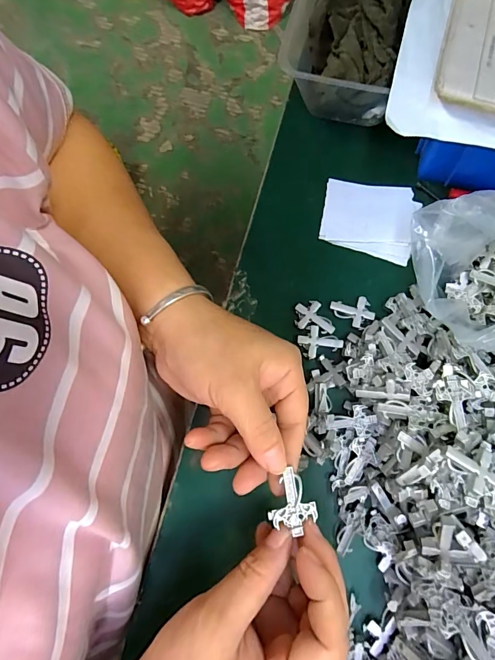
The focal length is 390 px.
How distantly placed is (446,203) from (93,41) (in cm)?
168.0

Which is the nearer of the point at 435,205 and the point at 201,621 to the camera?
the point at 201,621

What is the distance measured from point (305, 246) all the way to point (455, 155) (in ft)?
0.443

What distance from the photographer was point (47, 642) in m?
0.190

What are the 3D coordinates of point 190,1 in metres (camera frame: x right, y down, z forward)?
(-0.192, -1.155, 1.332)

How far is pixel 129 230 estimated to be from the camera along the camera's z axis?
0.824 ft

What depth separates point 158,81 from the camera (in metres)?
1.306

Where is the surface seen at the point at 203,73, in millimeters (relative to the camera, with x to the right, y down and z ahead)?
(-142, -874, 1294)

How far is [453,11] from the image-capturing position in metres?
0.229

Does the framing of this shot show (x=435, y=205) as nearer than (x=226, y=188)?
Yes

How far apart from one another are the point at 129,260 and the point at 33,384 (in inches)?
3.79

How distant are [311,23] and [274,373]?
0.297m

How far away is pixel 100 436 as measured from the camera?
20.3cm

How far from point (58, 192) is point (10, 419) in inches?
5.90

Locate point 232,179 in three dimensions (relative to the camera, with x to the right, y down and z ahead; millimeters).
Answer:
(-39, -454, 1148)

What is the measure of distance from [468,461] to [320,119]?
0.297 m

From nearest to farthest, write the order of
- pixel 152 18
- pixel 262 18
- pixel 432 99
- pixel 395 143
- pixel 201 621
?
pixel 201 621 < pixel 432 99 < pixel 395 143 < pixel 262 18 < pixel 152 18

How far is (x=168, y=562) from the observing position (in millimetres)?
280

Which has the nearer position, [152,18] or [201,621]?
[201,621]

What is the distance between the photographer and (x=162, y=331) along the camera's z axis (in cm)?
23.0

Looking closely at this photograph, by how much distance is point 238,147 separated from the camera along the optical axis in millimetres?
1187

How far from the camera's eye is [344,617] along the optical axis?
0.185 metres

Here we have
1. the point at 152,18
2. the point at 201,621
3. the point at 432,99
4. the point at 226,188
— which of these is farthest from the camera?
the point at 152,18
